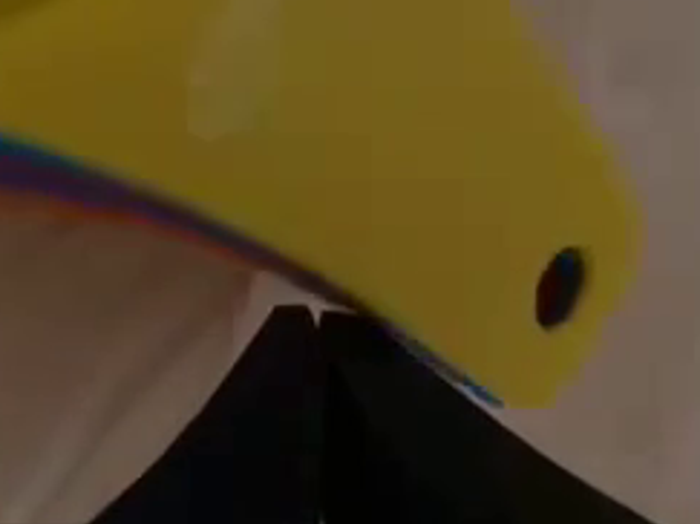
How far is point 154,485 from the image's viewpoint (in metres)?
0.065

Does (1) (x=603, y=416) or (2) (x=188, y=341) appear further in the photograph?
(1) (x=603, y=416)

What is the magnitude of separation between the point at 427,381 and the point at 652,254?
0.112 m

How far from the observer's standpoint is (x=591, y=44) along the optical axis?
17.6 cm

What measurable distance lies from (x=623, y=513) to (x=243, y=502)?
0.026m

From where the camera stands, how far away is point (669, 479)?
0.193 metres

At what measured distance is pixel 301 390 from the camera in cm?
8.2

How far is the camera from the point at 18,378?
138mm

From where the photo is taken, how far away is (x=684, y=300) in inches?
7.50

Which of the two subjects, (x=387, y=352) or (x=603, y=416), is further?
(x=603, y=416)

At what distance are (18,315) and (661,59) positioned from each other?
0.127m

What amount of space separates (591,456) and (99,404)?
0.310ft

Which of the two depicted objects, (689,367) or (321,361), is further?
(689,367)

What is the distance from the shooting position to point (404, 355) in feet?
0.301

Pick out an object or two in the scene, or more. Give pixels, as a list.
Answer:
- stacked handles [422,162]

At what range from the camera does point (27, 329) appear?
0.138 m

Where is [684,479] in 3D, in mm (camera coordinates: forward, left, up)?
(195, -65, -42)

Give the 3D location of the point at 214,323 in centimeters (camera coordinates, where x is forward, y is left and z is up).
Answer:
(15.0, 2.2, -1.0)
